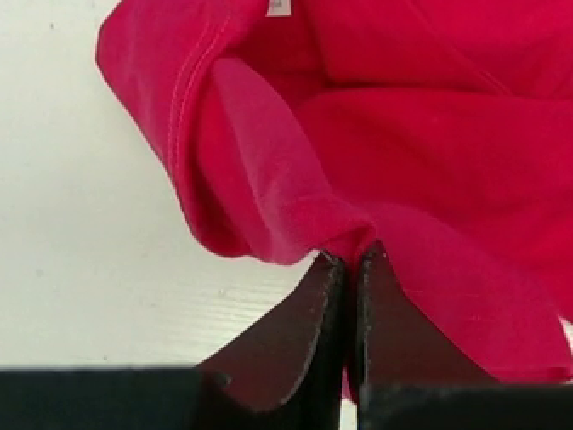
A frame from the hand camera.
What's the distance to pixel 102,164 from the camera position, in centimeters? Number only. 38.9
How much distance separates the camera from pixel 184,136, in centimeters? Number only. 21.2
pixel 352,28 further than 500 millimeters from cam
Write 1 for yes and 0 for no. 0
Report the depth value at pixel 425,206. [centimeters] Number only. 32.1
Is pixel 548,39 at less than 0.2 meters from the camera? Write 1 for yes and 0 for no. 0
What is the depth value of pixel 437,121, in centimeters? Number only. 30.5
